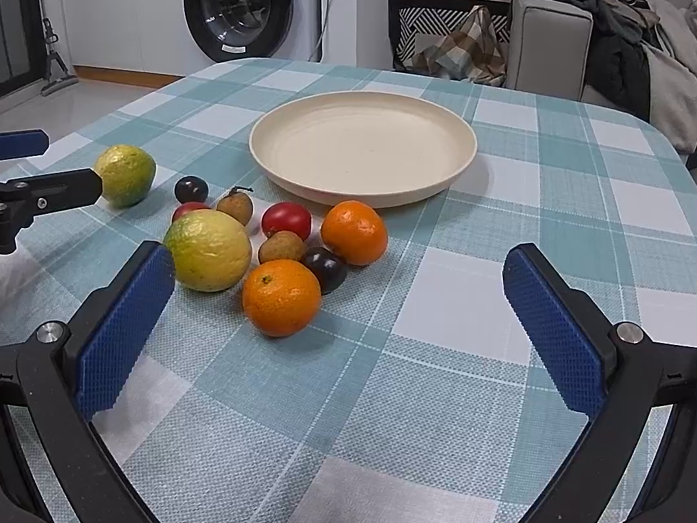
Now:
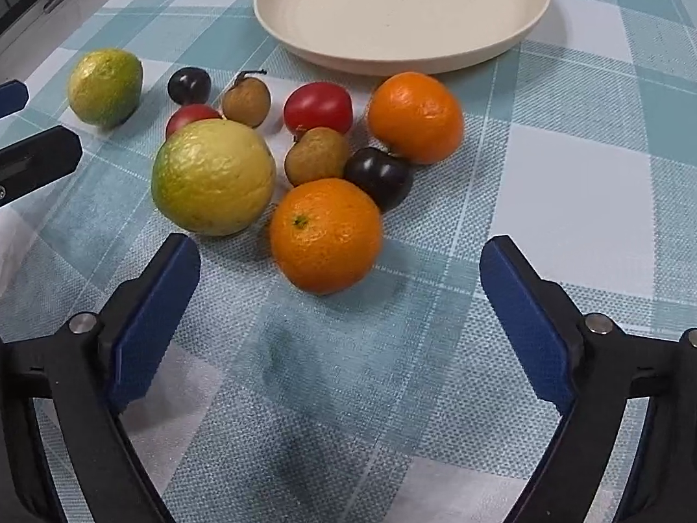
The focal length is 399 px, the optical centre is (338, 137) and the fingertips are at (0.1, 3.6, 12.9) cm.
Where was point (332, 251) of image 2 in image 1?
[285, 300]
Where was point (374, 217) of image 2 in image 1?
[316, 287]
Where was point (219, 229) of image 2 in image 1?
[205, 283]
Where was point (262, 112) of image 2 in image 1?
[246, 217]
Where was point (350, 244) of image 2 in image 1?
[298, 297]
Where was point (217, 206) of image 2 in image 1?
[209, 265]
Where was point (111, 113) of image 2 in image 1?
[127, 195]
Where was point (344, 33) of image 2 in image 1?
[314, 170]
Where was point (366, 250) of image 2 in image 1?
[308, 305]
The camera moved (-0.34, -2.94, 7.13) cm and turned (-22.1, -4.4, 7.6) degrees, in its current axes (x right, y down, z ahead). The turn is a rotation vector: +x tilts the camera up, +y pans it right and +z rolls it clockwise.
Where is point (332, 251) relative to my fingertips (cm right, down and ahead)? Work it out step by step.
Same point in image 1: (285, 300)
Lens distortion: too large to triangulate
Depth by eye ≈ 12.0 cm
Right of the camera = (x − centre x) × depth ÷ focal length = (332 − 338) × 12.0 ÷ 399 = -0.2 cm
Down from the camera = (y − centre y) × depth ÷ focal length = (251 − 137) × 12.0 ÷ 399 = 3.4 cm
From the fingertips = (right, down, depth) − fingertips = (-0.2, 3.4, 12.0) − (0.1, 3.6, 12.9) = (-0.3, -0.2, -0.9) cm
Is that point where the fingertips would close? yes
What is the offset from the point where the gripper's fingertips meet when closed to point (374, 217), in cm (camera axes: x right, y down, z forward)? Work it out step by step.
Same point in image 1: (316, 287)
Lens distortion: too large to triangulate
Depth by eye ≈ 13.0 cm
Right of the camera = (x − centre x) × depth ÷ focal length = (374 − 338) × 13.0 ÷ 399 = 1.2 cm
Down from the camera = (y − centre y) × depth ÷ focal length = (217 − 137) × 13.0 ÷ 399 = 2.6 cm
From the fingertips = (right, down, depth) − fingertips = (1.2, 2.6, 13.0) − (0.1, 3.6, 12.9) = (1.1, -1.0, 0.1) cm
Is that point where the fingertips would close? yes
